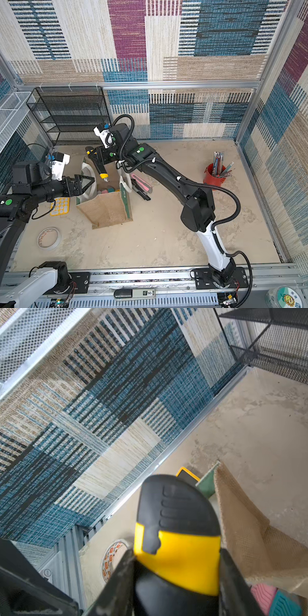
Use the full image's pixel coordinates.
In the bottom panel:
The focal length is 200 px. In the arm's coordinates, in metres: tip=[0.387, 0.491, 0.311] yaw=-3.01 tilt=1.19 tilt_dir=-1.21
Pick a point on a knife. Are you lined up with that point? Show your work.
Knife: pixel (177, 544)
Spot straight below the gripper: (175, 563)
Error right in the image ≈ 0.012 m
Error up in the image ≈ 0.001 m
Image right, in the arm's axes = (cos(yaw), sin(yaw)) = (cos(-3.01), sin(-3.01)) = (-0.991, -0.131)
Image up, in the arm's axes = (-sin(yaw), cos(yaw)) = (0.131, -0.991)
Move = error right × image right + error up × image up = 0.012 × (-0.991, -0.131) + 0.001 × (0.131, -0.991) = (-0.012, -0.003) m
Target = tip + move = (0.387, 0.491) + (-0.012, -0.003) = (0.375, 0.488) m
Length of the move = √((-0.012)² + (-0.003)²) = 0.012 m
Lined up (within 0.02 m)? 0.012 < 0.02, so yes
